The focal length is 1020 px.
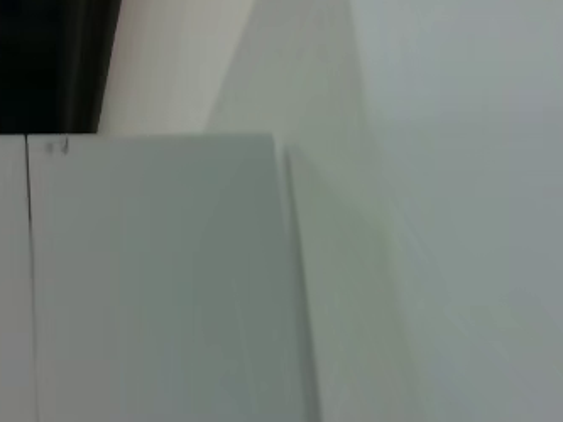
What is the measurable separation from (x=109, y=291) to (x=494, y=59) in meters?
0.773

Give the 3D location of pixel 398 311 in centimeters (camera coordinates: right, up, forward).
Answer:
(12.1, -10.4, 104.9)

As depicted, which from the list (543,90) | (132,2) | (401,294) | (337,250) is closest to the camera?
(543,90)

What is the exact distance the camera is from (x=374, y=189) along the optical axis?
1157mm

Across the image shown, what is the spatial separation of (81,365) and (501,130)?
30.67 inches

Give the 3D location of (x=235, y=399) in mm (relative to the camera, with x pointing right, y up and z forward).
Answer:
(-63, -260, 1401)

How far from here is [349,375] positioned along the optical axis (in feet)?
4.171

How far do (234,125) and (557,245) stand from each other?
3.526 ft

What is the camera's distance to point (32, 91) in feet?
12.957

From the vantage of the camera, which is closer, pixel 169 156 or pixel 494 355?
pixel 494 355

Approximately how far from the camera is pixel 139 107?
267.8 cm

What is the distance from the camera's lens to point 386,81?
105.3cm

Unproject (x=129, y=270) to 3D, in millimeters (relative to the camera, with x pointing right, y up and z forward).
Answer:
(-214, -85, 1452)

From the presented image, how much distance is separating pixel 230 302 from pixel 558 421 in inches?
30.01

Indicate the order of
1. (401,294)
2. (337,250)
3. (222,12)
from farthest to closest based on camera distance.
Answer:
(222,12) > (337,250) > (401,294)

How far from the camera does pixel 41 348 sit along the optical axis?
1396mm

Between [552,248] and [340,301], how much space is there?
0.567 metres

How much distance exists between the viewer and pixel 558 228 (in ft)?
2.412

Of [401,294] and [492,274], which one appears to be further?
[401,294]

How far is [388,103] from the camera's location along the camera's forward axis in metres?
1.049

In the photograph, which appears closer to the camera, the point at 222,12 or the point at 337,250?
the point at 337,250

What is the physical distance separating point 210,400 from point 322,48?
1.633ft

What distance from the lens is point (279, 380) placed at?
141.6 centimetres
